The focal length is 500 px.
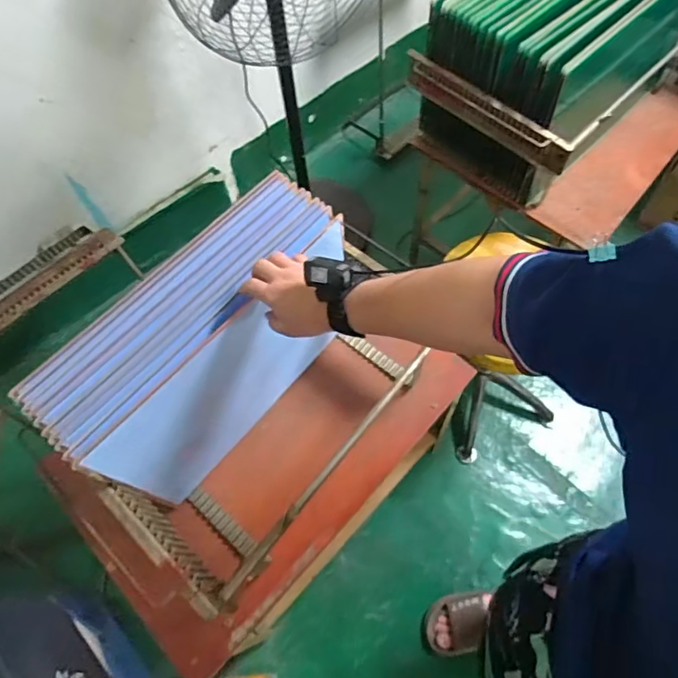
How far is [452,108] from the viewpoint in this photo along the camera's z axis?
1.005 meters

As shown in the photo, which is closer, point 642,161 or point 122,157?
point 642,161

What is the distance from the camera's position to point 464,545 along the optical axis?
1.298m

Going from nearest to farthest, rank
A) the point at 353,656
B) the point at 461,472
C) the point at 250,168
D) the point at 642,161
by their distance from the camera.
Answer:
1. the point at 642,161
2. the point at 353,656
3. the point at 461,472
4. the point at 250,168

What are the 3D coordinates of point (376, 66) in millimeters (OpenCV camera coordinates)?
(143, -1030, 1790)

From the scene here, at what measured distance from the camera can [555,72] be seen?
0.829 meters

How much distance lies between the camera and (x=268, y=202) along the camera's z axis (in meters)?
0.721

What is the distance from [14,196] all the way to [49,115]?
213 mm

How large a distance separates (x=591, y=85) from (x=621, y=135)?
0.146 m

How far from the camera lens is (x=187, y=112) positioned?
138.0cm

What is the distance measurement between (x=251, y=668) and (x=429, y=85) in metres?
1.337

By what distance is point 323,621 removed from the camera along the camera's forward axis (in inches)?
49.60

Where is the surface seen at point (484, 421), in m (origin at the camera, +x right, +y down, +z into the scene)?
(0.417, 0.231, 1.423)

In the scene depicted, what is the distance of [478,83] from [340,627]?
1.266 metres

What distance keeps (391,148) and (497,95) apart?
2.945 feet

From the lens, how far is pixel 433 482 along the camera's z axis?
136.3 centimetres

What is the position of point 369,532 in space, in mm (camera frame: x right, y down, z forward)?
(84, 494, 1344)

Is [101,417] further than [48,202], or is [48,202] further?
[48,202]

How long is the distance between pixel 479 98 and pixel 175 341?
2.441 ft

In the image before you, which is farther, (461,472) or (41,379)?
(461,472)

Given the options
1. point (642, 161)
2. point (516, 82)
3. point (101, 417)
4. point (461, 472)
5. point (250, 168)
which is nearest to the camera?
point (101, 417)

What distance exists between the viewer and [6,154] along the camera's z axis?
1.142 m

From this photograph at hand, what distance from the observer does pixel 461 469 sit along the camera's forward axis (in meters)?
1.376
